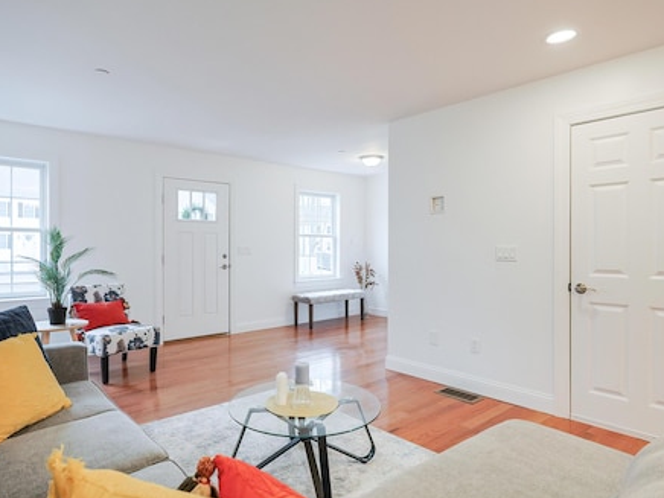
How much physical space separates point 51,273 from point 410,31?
3464mm

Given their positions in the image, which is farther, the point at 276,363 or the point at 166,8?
the point at 276,363

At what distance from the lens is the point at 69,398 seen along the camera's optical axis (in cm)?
207

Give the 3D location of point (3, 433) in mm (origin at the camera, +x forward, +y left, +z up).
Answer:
(1623, 1297, -728)

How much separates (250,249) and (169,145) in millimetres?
1744

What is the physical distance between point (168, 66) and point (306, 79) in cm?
98

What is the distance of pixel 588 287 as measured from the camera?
314 cm

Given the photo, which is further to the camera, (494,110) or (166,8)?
(494,110)

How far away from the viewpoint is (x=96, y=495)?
1.93ft

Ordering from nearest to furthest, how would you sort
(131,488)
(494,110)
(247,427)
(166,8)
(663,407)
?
(131,488) < (247,427) < (166,8) < (663,407) < (494,110)

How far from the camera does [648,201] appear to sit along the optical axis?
293 cm

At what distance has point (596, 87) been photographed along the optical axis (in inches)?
125

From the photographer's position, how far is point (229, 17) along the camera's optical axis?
246 centimetres

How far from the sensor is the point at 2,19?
2366 millimetres

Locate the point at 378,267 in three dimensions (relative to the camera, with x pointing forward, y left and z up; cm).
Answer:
(777, -78, -34)

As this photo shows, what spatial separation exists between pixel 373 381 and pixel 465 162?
6.64ft

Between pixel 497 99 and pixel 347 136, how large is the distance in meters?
1.77

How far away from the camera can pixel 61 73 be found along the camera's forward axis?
311 cm

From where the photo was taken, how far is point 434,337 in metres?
3.98

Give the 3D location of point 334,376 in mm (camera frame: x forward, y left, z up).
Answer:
(4039, -12, -1187)

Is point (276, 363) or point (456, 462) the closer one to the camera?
point (456, 462)

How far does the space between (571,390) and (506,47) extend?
2.33 metres

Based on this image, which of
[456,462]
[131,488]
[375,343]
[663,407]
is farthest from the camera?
[375,343]
